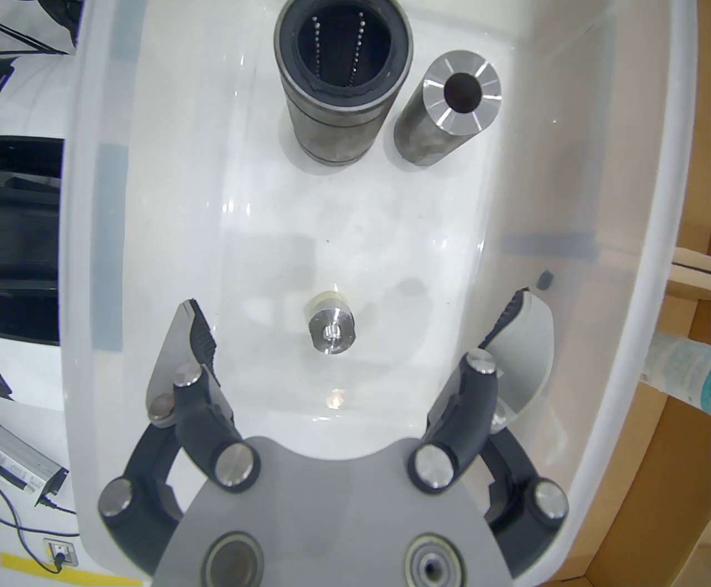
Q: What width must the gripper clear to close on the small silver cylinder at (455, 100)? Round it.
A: Around 4 centimeters.
